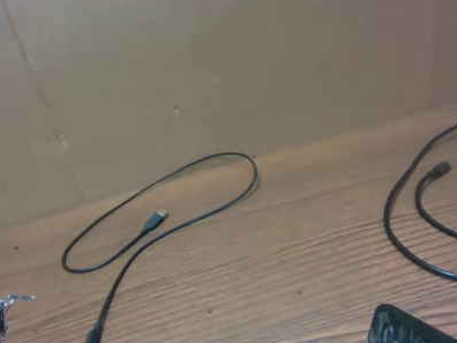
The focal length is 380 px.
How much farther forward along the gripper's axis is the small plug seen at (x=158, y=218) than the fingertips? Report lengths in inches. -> The small plug seen at (x=158, y=218) is 15.0 inches ahead.
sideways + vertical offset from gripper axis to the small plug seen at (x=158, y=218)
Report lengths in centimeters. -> The in-plane displacement from the gripper axis to the small plug seen at (x=158, y=218) amounts to 4.6 centimeters to the left and 18.8 centimeters down.
